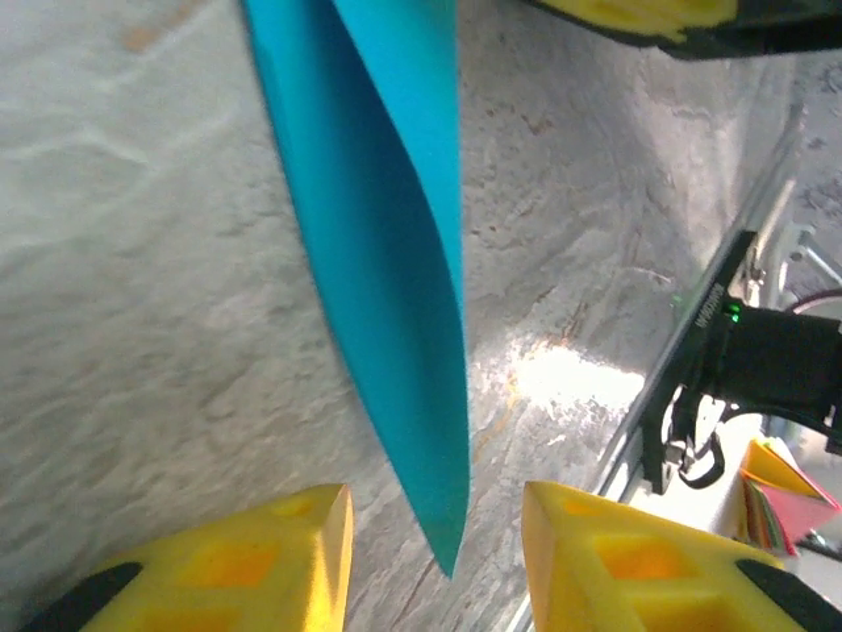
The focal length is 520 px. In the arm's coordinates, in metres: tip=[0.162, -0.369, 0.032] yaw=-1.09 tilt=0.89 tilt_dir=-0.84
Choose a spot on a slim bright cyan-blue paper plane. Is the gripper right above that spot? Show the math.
Slim bright cyan-blue paper plane: pixel (358, 75)
Going straight down, the gripper lands at: (360, 473)
Gap right in the picture ≈ -0.001 m
Gap up in the picture ≈ 0.074 m
Picture right, in the arm's axes = (cos(yaw), sin(yaw)) = (cos(-1.09), sin(-1.09)) = (0.462, -0.887)
Picture up, in the arm's axes = (-sin(yaw), cos(yaw)) = (0.887, 0.462)
Move = gap right × picture right + gap up × picture up = -0.001 × (0.462, -0.887) + 0.074 × (0.887, 0.462) = (0.065, 0.035) m
Goal = tip + move = (0.162, -0.369) + (0.065, 0.035) = (0.227, -0.334) m
Distance to move = √(0.065² + 0.035²) = 0.074 m
Lined up (within 0.02 m)? 0.074 ≥ 0.02, so no
